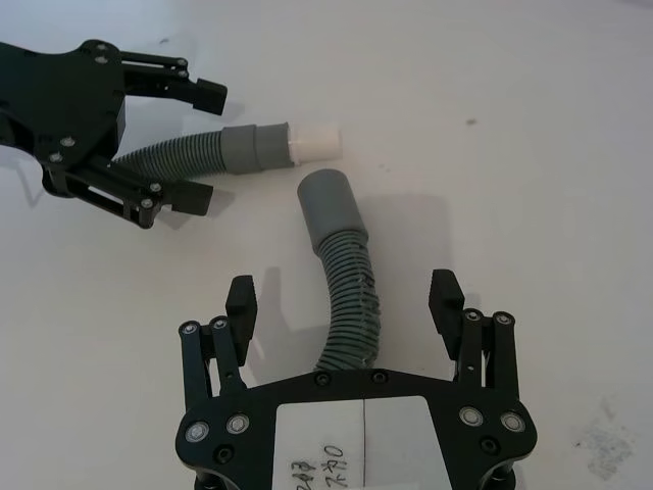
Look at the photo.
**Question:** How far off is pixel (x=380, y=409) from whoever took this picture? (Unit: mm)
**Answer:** It's about 106mm away.

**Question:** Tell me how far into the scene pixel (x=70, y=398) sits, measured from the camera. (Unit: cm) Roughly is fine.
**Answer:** Maybe 20cm.

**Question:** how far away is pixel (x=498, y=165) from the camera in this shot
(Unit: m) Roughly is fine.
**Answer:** It's roughly 0.20m from the lens.

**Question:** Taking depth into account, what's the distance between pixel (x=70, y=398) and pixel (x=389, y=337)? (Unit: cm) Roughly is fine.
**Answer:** ~16cm

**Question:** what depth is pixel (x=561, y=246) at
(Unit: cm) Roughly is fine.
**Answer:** It's 18cm away.

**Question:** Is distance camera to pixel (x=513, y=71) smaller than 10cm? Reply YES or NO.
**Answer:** NO

